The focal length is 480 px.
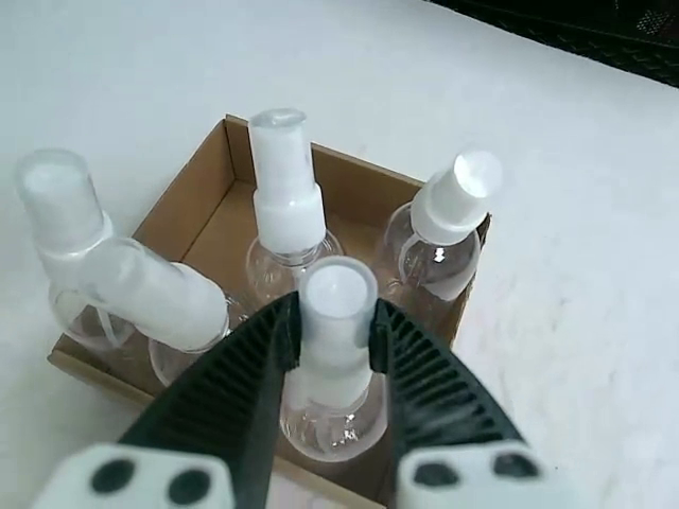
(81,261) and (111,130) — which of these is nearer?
(81,261)

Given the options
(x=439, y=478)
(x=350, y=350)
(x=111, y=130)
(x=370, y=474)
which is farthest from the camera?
(x=111, y=130)

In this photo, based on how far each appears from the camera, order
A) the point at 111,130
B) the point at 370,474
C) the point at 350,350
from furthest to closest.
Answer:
the point at 111,130
the point at 370,474
the point at 350,350

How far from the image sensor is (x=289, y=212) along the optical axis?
164mm

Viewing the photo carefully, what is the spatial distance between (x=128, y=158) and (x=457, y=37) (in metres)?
0.31

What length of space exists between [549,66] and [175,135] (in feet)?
1.07

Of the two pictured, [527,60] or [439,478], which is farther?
[527,60]

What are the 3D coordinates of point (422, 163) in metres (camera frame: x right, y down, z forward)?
(0.067, -0.063, 0.358)

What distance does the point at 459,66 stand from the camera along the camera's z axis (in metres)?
0.42

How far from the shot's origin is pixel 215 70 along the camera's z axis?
397 millimetres

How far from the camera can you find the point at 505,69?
0.42 meters

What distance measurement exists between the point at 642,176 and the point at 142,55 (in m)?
0.41

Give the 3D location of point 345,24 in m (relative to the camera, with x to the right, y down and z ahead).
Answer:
(0.011, -0.205, 0.441)

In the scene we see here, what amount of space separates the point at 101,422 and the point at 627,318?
313 millimetres

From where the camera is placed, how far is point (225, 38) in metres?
0.42

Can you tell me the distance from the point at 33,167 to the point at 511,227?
0.29m

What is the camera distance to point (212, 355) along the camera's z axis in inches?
4.45

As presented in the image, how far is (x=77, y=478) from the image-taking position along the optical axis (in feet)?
0.24

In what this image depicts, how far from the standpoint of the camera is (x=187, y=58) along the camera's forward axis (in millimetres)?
403

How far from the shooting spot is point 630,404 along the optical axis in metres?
0.28

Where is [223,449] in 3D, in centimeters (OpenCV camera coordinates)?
(-2.0, 3.6, 8.8)

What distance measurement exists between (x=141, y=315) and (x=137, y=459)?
5.9 centimetres

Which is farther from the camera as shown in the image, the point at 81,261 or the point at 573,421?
the point at 573,421
